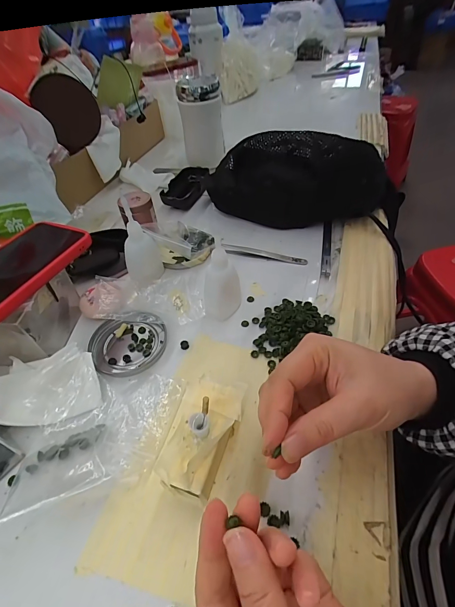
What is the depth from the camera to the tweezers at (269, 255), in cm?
40.9
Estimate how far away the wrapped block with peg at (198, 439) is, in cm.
24.0
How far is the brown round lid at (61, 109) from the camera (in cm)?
52.5
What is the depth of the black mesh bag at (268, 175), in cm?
45.6
